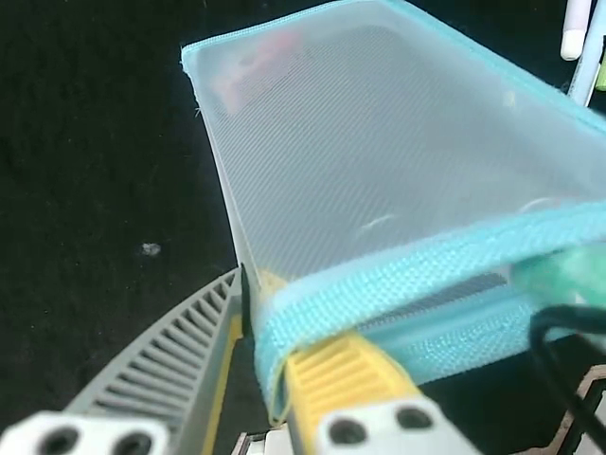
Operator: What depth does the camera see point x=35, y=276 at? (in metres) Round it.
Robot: approximately 0.31 metres
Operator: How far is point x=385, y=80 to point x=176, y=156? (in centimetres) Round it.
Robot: approximately 16 centimetres
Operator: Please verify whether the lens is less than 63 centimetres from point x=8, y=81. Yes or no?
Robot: yes
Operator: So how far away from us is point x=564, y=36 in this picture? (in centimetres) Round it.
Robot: approximately 27 centimetres
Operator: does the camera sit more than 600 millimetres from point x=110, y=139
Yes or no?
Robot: no
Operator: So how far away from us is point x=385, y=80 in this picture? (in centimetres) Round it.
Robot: approximately 22 centimetres
